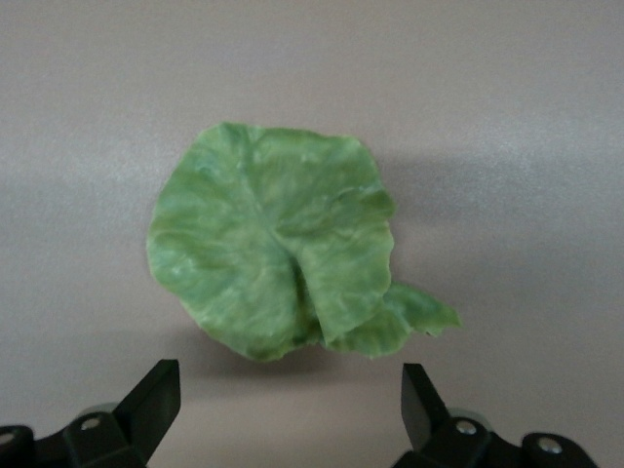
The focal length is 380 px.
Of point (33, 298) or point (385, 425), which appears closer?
point (33, 298)

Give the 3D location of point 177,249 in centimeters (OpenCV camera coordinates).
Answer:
(-6.4, 0.5, 17.5)

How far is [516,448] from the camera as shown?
0.336ft

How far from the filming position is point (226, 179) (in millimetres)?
173

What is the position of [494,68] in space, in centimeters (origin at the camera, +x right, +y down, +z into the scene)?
(8.5, -8.1, 17.8)

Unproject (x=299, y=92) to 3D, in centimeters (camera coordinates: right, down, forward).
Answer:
(-0.7, -6.7, 17.4)

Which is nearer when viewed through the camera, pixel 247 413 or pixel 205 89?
pixel 205 89

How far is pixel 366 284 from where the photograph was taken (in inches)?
6.64

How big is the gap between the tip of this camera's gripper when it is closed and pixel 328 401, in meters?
0.042

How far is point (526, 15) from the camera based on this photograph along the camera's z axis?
0.577ft

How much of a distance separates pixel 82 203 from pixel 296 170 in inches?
3.97

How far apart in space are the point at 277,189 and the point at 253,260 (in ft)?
0.114

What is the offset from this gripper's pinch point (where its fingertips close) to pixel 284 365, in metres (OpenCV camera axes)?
(-0.005, 0.002, 0.028)

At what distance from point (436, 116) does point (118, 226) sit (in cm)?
15.9

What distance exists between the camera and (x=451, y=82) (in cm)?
17.8

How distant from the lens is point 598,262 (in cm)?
19.5

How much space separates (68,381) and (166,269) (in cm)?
7.7

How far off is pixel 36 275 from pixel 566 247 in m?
0.262

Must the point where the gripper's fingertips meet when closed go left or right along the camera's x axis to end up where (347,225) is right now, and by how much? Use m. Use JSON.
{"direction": "right", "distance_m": 0.025}

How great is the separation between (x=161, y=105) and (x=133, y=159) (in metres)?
0.028

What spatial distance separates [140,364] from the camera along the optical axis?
7.33 inches

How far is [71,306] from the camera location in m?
0.180

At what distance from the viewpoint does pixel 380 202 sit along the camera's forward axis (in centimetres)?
17.6

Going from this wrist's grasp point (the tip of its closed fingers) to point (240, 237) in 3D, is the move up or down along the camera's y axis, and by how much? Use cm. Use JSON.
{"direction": "up", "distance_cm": 6.3}

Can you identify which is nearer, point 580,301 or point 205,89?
point 205,89
